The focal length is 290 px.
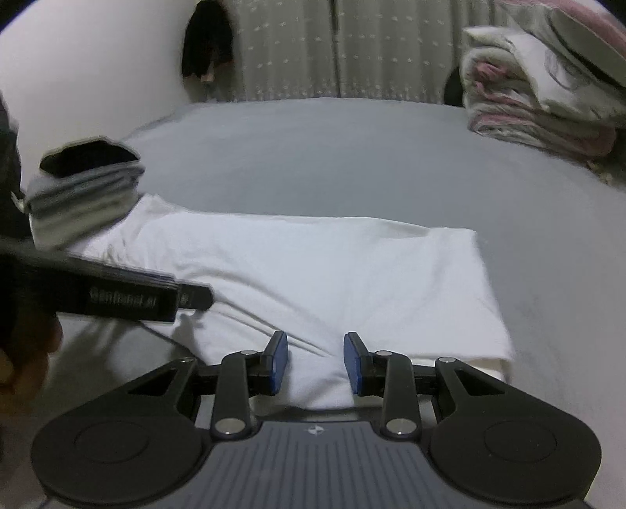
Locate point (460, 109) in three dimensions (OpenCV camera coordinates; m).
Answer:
(0.653, -0.728, 1.030)

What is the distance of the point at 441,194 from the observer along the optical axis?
1.038 ft

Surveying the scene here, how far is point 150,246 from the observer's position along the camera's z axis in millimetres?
248

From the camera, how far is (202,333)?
17.1 cm

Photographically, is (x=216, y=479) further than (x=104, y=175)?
No

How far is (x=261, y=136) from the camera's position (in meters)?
0.602

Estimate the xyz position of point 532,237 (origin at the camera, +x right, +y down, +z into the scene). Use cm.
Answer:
(22.5, -3.6, 23.7)

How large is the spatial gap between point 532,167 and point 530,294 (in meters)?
0.409

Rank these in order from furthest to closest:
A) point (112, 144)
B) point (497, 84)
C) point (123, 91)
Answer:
point (123, 91), point (497, 84), point (112, 144)

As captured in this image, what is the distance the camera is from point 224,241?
0.809ft

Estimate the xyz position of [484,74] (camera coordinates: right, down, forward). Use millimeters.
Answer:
(461, -535, 552)

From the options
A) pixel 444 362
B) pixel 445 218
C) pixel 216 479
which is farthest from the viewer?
pixel 445 218

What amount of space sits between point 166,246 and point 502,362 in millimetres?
275

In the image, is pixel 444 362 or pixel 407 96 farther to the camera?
pixel 407 96

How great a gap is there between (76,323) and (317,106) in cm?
104.7

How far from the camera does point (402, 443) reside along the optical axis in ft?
0.160

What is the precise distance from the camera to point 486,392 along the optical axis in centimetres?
6.6

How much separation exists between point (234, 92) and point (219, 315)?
2.719 m

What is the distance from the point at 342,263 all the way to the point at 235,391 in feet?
0.516

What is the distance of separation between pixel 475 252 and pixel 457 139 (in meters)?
0.489

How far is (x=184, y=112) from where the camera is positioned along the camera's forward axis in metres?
1.378

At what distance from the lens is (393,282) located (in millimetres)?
194

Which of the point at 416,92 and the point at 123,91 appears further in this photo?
the point at 416,92
